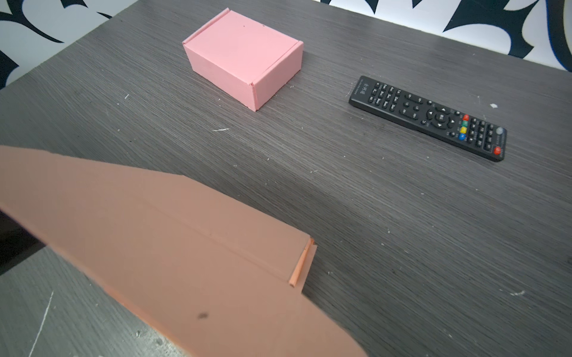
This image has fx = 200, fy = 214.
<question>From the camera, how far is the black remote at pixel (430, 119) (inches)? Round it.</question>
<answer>9 in</answer>
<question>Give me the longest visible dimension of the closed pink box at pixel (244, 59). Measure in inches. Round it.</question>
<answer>6 in</answer>
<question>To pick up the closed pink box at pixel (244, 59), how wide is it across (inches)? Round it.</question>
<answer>4 in</answer>
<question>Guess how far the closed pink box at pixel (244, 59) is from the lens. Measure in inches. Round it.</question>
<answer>11 in</answer>
